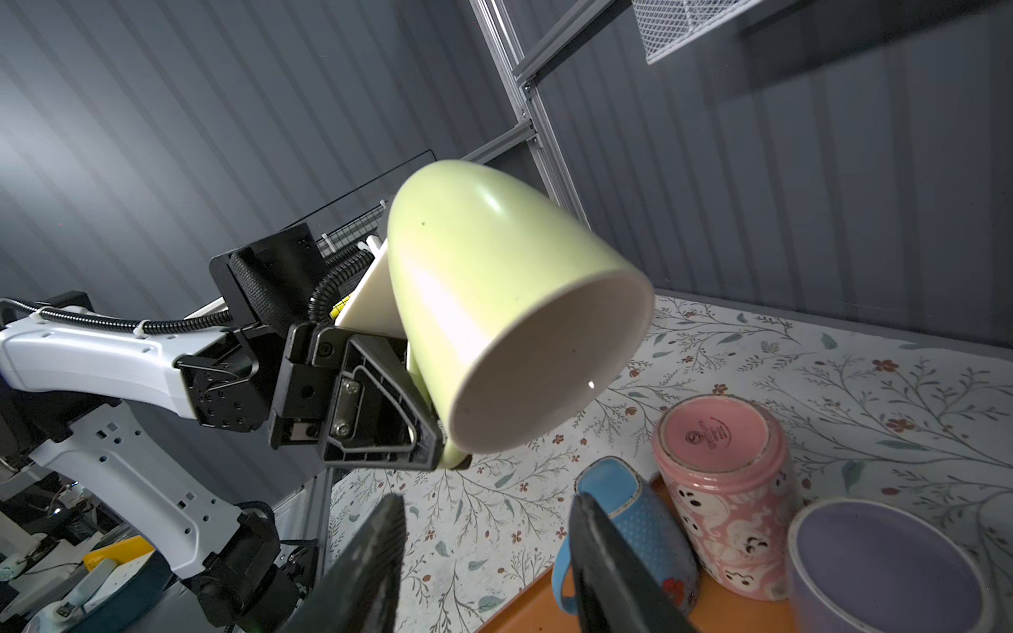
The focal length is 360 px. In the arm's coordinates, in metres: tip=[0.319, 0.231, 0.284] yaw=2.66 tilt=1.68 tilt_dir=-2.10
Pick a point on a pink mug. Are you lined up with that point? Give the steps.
Pink mug: at (723, 494)
Spot straight below the gripper: below the image
Offset right in the image: about 0.096 m
Offset up in the image: about 0.104 m
Image right, in the arm's axes = (cos(yaw), sin(yaw)) = (cos(2.66), sin(2.66)) = (-0.886, 0.463)
Image up, in the arm's axes = (-sin(yaw), cos(yaw)) = (-0.463, -0.886)
Move = offset right * image right + offset up * image up = 0.096 * (-0.886, 0.463) + 0.104 * (-0.463, -0.886) = (-0.133, -0.048) m
Target = tip + move = (0.319, 0.231) + (-0.133, -0.048) = (0.186, 0.183) m
Distance to move = sqrt((-0.133)^2 + (-0.048)^2) = 0.141 m
Lined up (within 0.02 m)? 0.141 >= 0.02, so no
